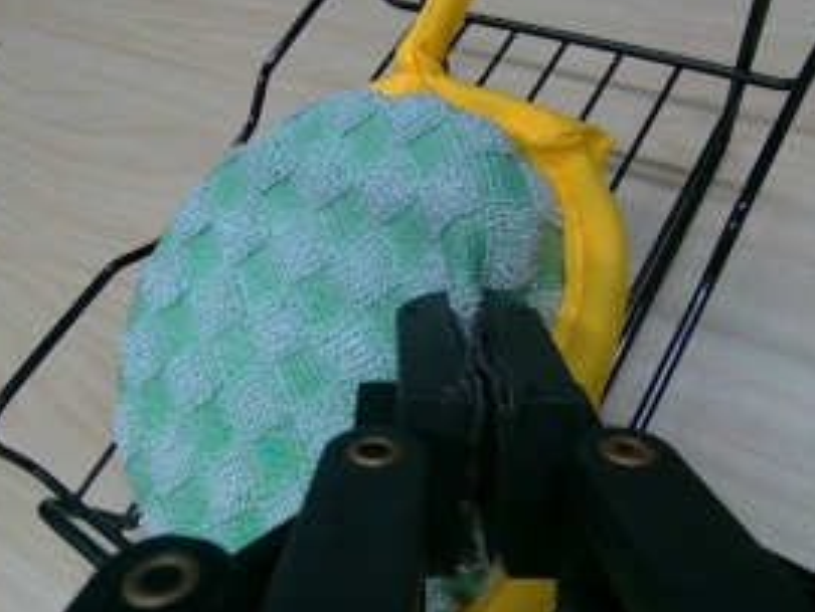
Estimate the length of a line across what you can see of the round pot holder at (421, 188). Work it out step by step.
Physical size ≈ 12.2 cm
Edge pixels: (141, 502), (590, 127)
Size in pixels = √((590 - 141)² + (502 - 127)²) = 585 px
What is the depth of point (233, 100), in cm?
28.5
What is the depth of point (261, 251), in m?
0.136
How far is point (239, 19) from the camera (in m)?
0.310
